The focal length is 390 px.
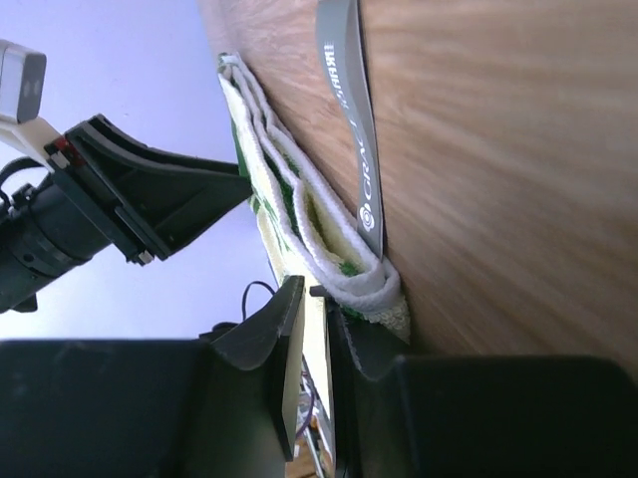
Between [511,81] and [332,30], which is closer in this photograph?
[511,81]

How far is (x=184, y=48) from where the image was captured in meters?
0.649

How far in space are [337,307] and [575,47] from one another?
3.38 inches

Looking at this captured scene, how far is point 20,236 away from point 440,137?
11.23 inches

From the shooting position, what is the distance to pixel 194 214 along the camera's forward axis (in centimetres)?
28.0

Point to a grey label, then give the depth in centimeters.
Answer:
(365, 129), 8.7 centimeters

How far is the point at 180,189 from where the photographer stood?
0.888 ft

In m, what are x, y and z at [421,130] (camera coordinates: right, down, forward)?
(0.017, -0.018, 0.066)

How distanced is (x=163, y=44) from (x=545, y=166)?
731 millimetres

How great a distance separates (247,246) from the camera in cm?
86.0

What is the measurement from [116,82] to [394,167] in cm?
71.0

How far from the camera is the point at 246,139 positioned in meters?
0.200

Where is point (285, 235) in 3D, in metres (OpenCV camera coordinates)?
(-0.013, -0.001, 0.148)

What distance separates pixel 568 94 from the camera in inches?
1.46

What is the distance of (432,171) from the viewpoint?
0.220 feet

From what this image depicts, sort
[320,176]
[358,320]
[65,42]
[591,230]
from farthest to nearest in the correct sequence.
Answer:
1. [65,42]
2. [320,176]
3. [358,320]
4. [591,230]

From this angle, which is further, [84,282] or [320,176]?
[84,282]

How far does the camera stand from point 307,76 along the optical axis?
0.125 meters
